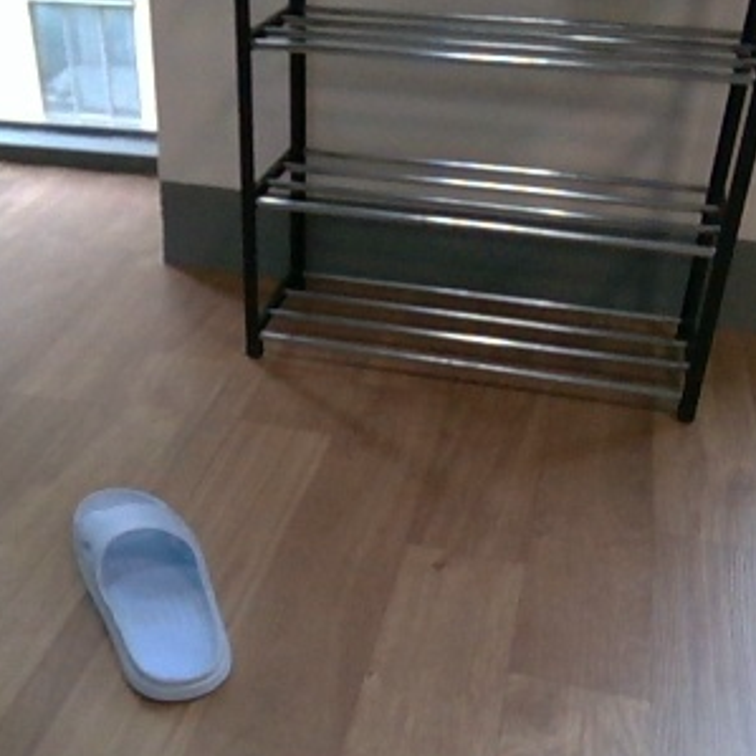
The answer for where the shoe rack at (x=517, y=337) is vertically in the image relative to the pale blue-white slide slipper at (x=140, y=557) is up.
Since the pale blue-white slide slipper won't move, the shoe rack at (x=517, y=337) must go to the left in the image to meet it.
